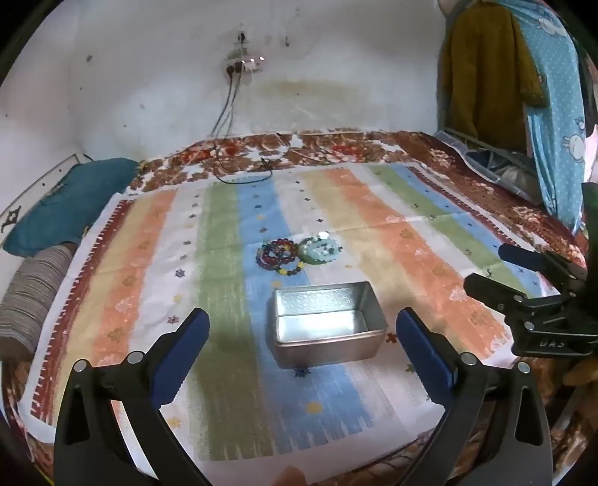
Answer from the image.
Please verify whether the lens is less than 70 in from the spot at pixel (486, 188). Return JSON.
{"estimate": true}

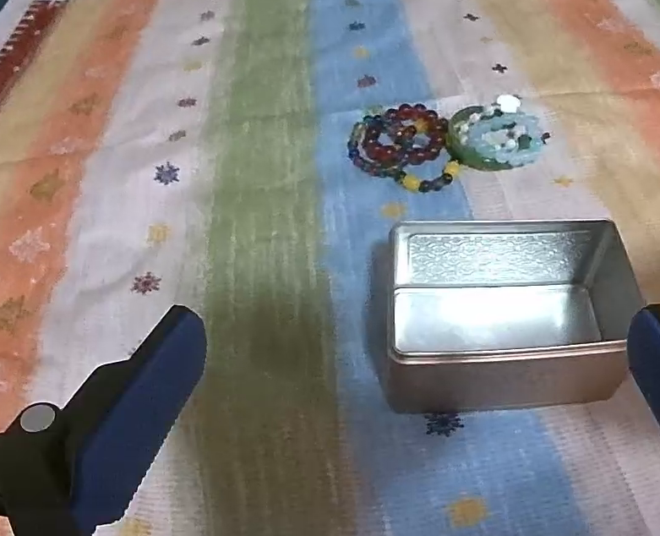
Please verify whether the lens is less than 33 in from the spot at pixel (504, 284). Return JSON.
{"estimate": true}

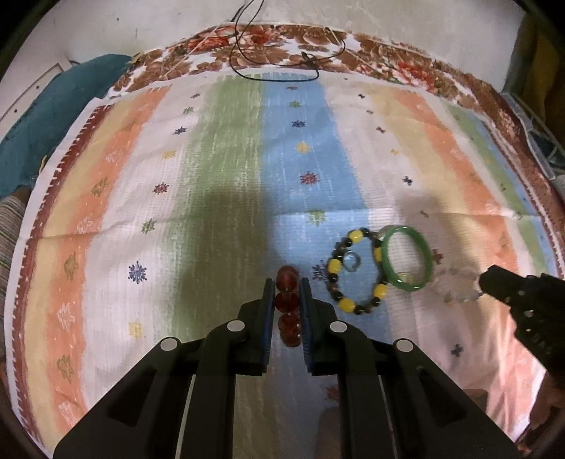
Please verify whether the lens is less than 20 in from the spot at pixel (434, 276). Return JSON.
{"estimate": true}

